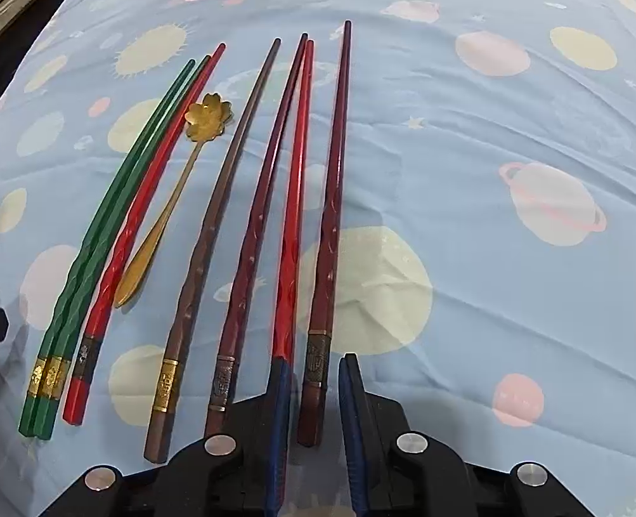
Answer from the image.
The distance between the lens and the gold flower spoon at (171,201) is 17.8 cm.
Along the camera's viewing axis, the spot at (115,326) is 15.2 cm out.
With the spot at (525,145) set to zero depth, the spot at (250,85) sits at 4.4 cm.
The distance from the camera to the spot at (316,441) comes out to 12.2 cm.
Of the spot at (436,510) and the spot at (375,250), the camera is closer to the spot at (436,510).
